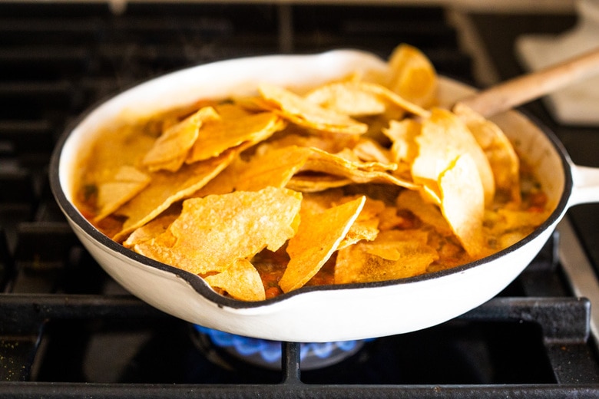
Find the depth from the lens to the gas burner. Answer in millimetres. 539
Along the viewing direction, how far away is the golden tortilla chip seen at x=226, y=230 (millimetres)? 487
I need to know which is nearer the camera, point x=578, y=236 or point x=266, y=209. point x=266, y=209
